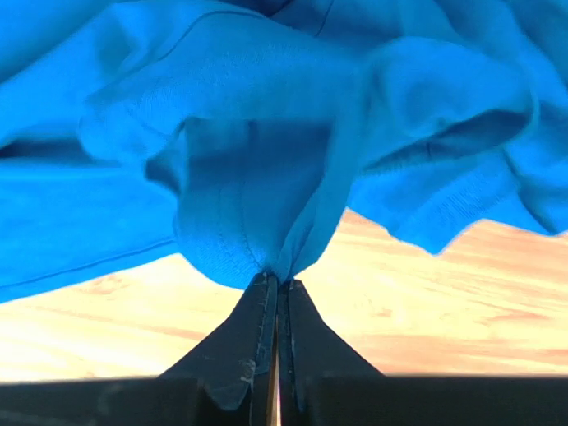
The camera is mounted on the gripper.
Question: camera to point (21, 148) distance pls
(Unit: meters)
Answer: Close to 0.25 m.

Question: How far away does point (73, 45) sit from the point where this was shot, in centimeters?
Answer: Maybe 21 cm.

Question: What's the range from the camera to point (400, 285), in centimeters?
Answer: Estimated at 29 cm.

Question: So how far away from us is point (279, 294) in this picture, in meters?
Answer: Estimated at 0.13 m.

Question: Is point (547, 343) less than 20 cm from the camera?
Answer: No.

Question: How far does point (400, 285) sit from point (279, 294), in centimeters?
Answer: Around 18 cm, point to point.

